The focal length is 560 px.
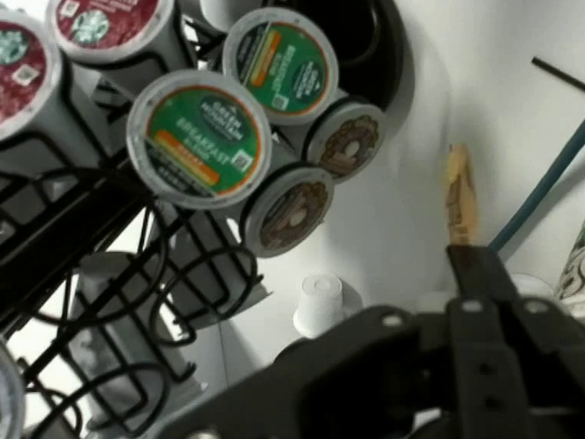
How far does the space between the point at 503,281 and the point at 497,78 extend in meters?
0.214

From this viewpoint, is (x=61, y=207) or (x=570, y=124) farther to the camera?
(x=570, y=124)

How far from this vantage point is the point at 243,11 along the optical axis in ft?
0.894

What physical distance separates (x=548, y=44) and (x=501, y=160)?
8.0 cm

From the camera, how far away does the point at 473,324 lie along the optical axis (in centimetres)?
11.5

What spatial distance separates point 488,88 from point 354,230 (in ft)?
0.570

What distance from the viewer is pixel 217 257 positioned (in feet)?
0.810

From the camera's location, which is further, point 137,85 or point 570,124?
point 570,124

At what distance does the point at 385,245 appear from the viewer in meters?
0.450

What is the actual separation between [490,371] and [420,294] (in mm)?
382

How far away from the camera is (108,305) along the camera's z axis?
0.738 ft

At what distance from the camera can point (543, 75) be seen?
0.984 feet

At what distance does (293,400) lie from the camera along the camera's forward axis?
0.095m

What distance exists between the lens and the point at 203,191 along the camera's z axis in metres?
0.207

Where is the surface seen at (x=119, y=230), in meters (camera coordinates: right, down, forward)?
(-0.066, 0.004, 0.230)

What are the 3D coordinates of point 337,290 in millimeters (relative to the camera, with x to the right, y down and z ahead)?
(40, 62, 496)

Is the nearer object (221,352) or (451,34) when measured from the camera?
(451,34)

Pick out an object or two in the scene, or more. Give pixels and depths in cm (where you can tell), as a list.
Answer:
- pod carousel (88, 269): 22.5 cm
- brown sachet (450, 192)
